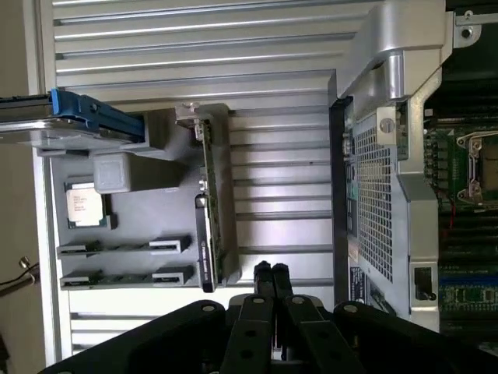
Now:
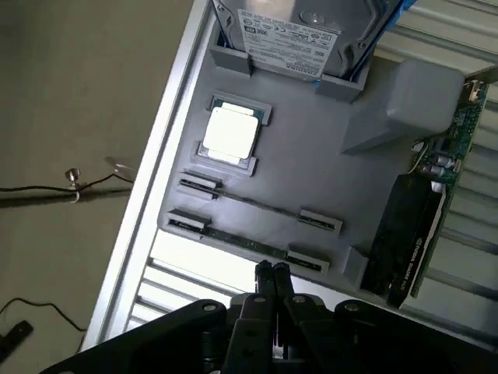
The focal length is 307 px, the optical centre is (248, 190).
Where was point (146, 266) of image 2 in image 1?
[71, 320]
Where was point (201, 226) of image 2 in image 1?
[87, 279]
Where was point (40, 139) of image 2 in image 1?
[16, 231]
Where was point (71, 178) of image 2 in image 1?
[24, 265]
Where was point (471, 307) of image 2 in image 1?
[309, 263]
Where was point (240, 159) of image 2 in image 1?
[99, 220]
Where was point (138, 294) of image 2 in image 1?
[72, 342]
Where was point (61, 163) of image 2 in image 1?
hidden
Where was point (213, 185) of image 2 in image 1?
[84, 247]
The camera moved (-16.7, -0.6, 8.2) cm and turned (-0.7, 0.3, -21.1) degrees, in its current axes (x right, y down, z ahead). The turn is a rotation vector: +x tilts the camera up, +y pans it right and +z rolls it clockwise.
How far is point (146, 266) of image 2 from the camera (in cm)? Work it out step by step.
Same point in image 1: (71, 320)
Lens distortion: small
With the camera's turn undone = (71, 320) rotated by (0.7, -0.3, 21.1) degrees = (35, 244)
Parallax in x = 35 − 146 = -111 px
Pixels from centre = 35 − 248 = -213 px
Depth = (focal length × move right − pixels from centre × move ahead) / parallax = (307 × (-16.7) − (-213) × 8.2) / (-111) = (-5126.9 − (-1746.6)) / (-111) = -3380.3 / (-111) = 30.5 cm
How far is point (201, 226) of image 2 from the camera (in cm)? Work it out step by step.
Same point in image 1: (87, 279)
Lens distortion: small
With the camera's turn undone = (87, 279) rotated by (0.7, -0.3, 21.1) degrees = (65, 211)
Parallax in x = 65 − 201 = -136 px
Pixels from centre = 65 − 248 = -183 px
Depth = (focal length × move right − pixels from centre × move ahead) / parallax = (307 × (-16.7) − (-183) × 8.2) / (-136) = (-5126.9 − (-1500.6)) / (-136) = -3626.3 / (-136) = 26.7 cm
